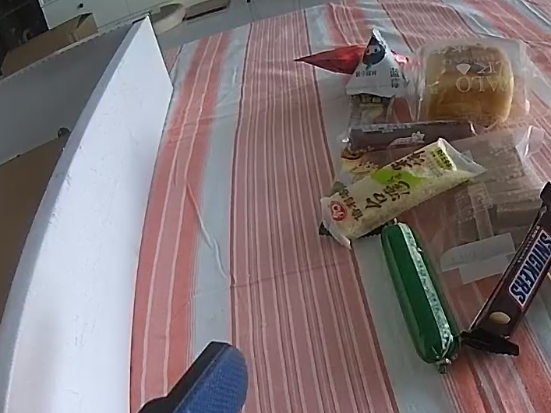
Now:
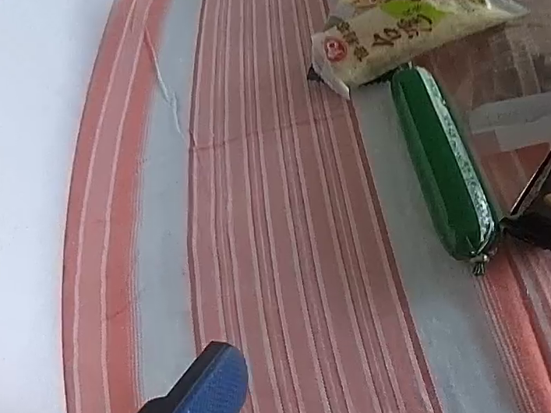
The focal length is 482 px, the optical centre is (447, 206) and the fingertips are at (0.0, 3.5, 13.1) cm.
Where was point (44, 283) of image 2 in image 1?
[119, 376]
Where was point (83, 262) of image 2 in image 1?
[148, 365]
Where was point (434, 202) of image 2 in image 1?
[411, 324]
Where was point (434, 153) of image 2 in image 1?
[410, 288]
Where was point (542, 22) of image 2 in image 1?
[497, 178]
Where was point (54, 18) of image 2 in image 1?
[115, 174]
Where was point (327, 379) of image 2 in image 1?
out of view
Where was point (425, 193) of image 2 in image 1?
[405, 317]
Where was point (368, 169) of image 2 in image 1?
[366, 302]
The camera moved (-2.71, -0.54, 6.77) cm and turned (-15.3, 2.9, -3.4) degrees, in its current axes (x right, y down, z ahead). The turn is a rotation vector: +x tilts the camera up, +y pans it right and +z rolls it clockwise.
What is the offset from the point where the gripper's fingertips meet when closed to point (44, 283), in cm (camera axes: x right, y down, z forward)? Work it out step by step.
Same point in image 1: (119, 376)
Lens distortion: too large to triangulate
Depth ~ 15.0 cm
Right of the camera ~ -17.3 cm
Down from the camera ~ 3.3 cm
Offset = (right, down, depth) - fingertips = (-17.3, 3.3, 15.0) - (0.0, 3.5, 13.1) = (-17.3, -0.2, 1.9) cm
Is that point where the fingertips would close? no
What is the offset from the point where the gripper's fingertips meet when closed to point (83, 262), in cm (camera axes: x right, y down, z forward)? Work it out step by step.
Same point in image 1: (148, 365)
Lens distortion: too large to triangulate
Depth ~ 17.0 cm
Right of the camera ~ -16.4 cm
Down from the camera ~ 2.5 cm
Offset = (right, down, depth) - fingertips = (-16.4, 2.5, 17.0) - (0.0, 3.5, 13.1) = (-16.4, -1.0, 3.9) cm
Is that point where the fingertips would close? no
